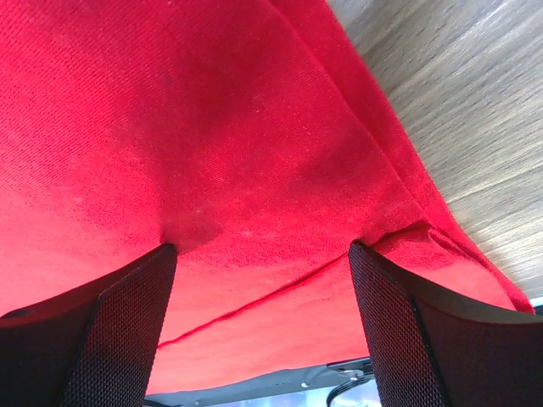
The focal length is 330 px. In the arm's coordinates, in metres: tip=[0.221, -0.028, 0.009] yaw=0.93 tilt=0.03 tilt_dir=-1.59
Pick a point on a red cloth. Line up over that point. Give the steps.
Red cloth: pixel (225, 129)
Going straight down, the gripper lands at: (260, 249)
Offset right in the image ~ -0.007 m
Offset up in the image ~ 0.067 m
Image right, in the arm's axes = (cos(yaw), sin(yaw)) = (cos(0.93), sin(0.93)) = (0.598, 0.802)
Image up, in the arm's axes = (-sin(yaw), cos(yaw)) = (-0.802, 0.598)
Move = offset right * image right + offset up * image up = -0.007 * (0.598, 0.802) + 0.067 * (-0.802, 0.598) = (-0.058, 0.034) m
Target = tip + move = (0.221, -0.028) + (-0.058, 0.034) = (0.163, 0.006) m
Length of the move = sqrt((-0.058)**2 + 0.034**2) = 0.067 m
Lined up before the move (within 0.02 m)? 0.067 >= 0.02, so no
